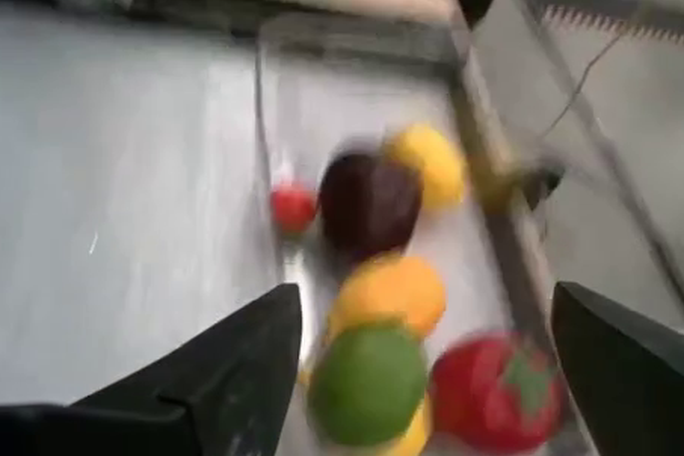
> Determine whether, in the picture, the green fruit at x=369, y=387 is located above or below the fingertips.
Below.
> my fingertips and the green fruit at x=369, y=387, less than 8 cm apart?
No.
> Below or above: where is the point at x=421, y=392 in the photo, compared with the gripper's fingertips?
Below.
